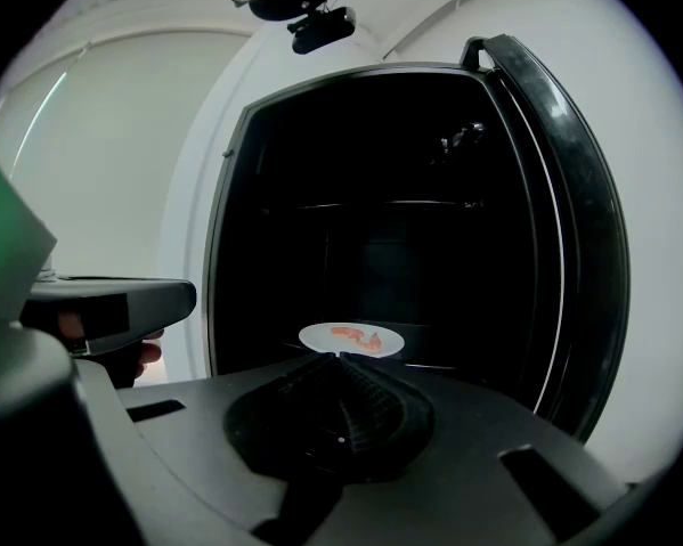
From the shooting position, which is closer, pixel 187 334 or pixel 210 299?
pixel 210 299

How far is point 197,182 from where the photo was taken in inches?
18.16

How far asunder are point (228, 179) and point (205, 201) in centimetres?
44.4

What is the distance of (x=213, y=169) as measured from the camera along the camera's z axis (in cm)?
49.1

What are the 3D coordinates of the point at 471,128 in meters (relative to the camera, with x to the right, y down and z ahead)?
(0.169, -0.183, 0.149)

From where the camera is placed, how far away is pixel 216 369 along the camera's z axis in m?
0.17

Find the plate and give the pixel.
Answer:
(350, 347)

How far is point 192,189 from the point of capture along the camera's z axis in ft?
1.48

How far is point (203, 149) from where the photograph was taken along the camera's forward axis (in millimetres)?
461

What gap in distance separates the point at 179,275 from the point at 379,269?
625 millimetres

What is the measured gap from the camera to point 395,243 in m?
0.45

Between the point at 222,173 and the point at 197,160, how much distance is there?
1.711 ft

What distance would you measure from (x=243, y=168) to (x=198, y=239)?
1.399 ft

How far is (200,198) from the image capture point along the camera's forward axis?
1.539 feet

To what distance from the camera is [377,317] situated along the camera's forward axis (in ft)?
1.48

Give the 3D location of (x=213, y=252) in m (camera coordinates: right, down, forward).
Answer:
(-0.162, -0.025, 0.186)

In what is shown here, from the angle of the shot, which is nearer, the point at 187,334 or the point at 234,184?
the point at 234,184
